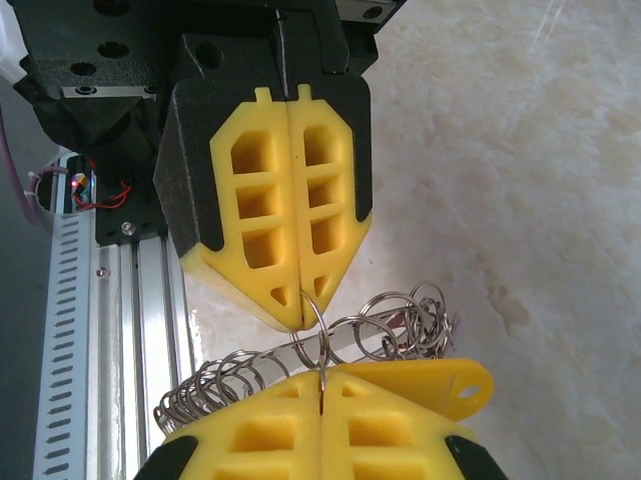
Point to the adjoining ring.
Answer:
(323, 345)

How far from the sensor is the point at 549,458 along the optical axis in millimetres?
288

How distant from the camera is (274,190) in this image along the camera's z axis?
10.0 cm

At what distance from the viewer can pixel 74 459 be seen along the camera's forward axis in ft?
0.992

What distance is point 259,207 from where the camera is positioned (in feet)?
0.337

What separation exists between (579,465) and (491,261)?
0.170 metres

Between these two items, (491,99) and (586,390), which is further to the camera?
(491,99)

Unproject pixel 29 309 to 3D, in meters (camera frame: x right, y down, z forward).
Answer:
(-0.271, 0.061, 0.363)

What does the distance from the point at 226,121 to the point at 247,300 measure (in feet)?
0.146

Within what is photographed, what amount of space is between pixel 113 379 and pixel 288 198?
31.1 cm

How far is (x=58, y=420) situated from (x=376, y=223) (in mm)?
323

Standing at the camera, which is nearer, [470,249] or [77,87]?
[77,87]

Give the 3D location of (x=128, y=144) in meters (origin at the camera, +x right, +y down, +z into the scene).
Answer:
(-0.188, -0.098, 0.384)

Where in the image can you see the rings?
(215, 385)

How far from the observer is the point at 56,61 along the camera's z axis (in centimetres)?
9.0

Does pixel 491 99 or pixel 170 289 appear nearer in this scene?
pixel 170 289

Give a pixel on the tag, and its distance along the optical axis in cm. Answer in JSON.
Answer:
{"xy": [441, 385], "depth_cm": 9.7}

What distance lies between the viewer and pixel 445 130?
0.445 m

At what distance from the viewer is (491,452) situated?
0.292 metres

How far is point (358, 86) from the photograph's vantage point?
4.21 inches
